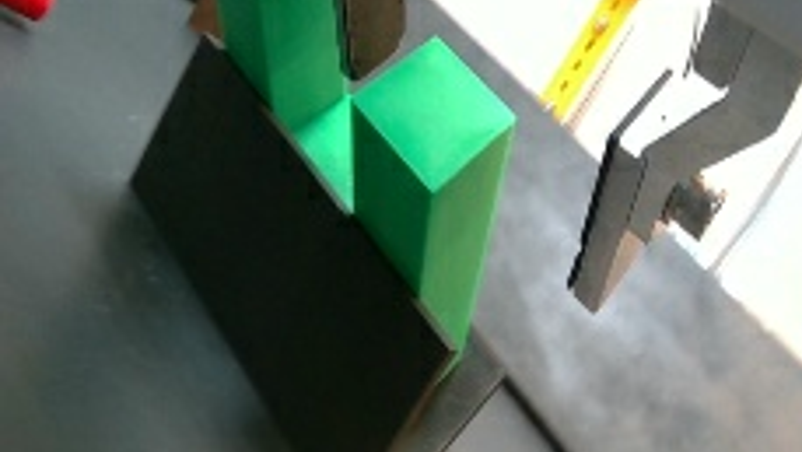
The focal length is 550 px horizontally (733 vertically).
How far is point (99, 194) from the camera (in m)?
0.173
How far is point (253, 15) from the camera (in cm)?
15.8
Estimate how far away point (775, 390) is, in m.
0.399
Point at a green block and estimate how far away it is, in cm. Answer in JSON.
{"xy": [432, 138], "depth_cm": 13.3}
